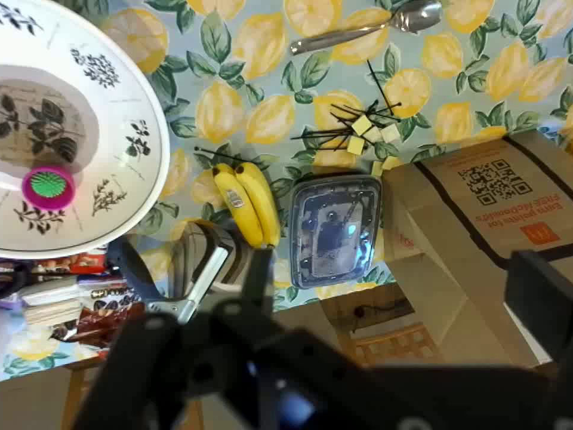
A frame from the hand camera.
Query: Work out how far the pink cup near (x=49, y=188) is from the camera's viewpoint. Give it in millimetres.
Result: 567
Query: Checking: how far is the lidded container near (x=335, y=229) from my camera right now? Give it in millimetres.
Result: 722
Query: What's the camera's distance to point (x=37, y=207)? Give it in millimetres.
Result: 574
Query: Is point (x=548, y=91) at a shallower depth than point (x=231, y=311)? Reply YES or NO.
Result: NO
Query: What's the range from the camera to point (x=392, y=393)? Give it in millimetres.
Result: 77
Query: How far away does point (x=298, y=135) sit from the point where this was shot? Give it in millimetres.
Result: 648
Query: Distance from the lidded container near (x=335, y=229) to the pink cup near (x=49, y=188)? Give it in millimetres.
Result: 413
